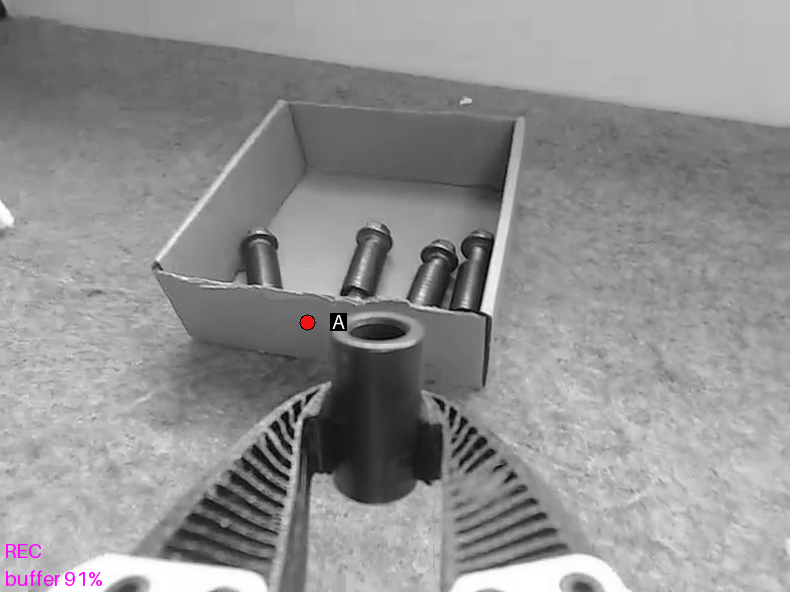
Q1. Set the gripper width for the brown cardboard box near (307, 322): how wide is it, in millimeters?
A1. 155 mm.

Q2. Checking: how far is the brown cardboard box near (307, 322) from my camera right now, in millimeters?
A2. 246 mm.

